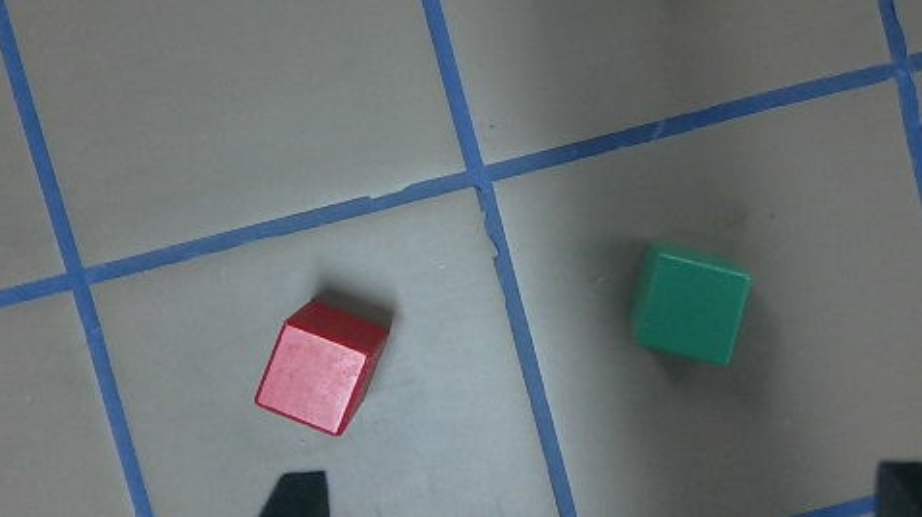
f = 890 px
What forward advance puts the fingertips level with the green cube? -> 287 mm
